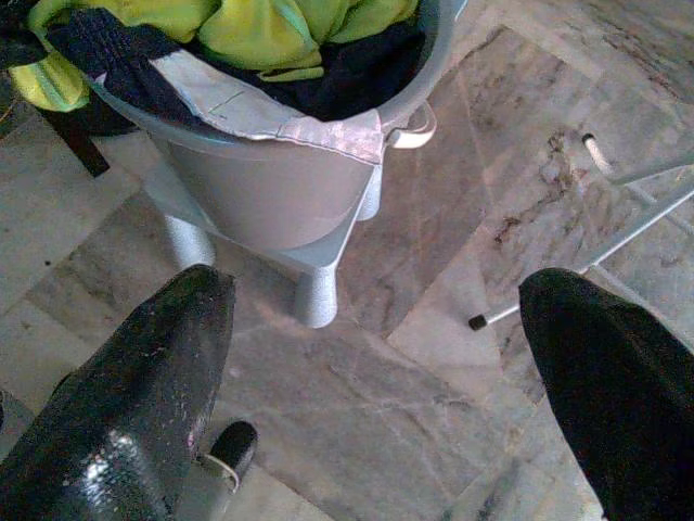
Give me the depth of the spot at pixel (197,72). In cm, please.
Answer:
30.7 cm
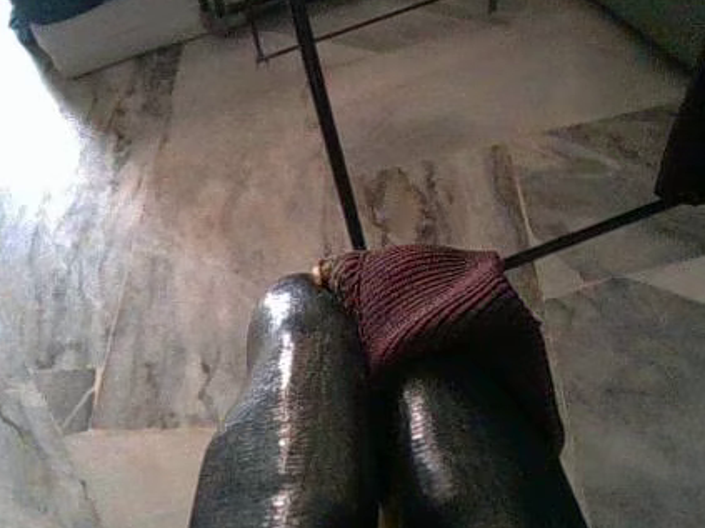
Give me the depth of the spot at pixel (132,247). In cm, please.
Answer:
97.7 cm
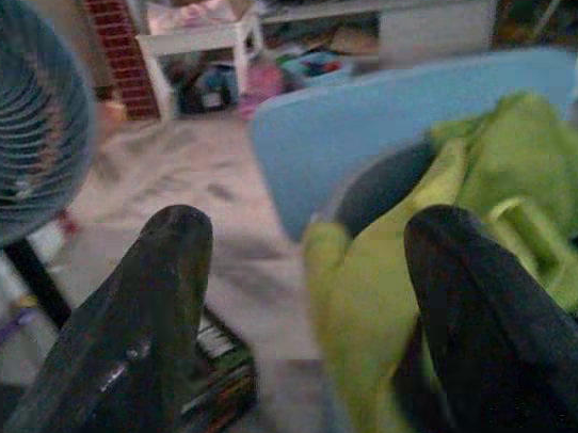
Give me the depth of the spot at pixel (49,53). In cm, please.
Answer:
41.2 cm
